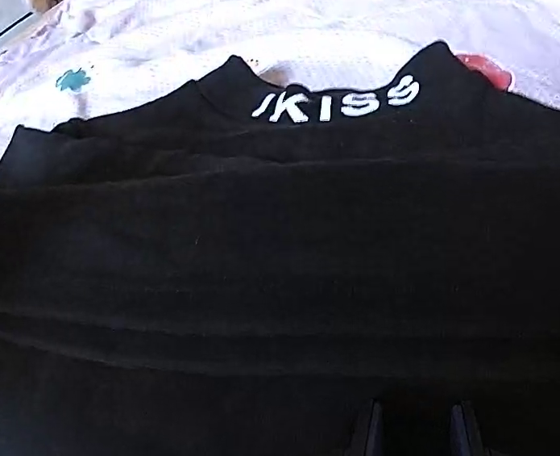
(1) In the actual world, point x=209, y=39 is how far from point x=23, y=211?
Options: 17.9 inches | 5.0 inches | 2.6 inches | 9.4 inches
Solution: 9.4 inches
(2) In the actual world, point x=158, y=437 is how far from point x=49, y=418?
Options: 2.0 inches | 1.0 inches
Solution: 2.0 inches
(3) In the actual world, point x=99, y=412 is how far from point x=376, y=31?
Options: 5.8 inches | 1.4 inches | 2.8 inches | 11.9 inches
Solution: 11.9 inches
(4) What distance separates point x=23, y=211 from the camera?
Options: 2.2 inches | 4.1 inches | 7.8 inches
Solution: 7.8 inches
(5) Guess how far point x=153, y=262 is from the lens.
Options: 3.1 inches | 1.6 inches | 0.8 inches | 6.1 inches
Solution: 6.1 inches
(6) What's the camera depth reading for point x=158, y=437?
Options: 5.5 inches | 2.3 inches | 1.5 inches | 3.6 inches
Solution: 5.5 inches
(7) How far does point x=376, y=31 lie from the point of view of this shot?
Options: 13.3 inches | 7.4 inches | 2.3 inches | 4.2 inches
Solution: 13.3 inches
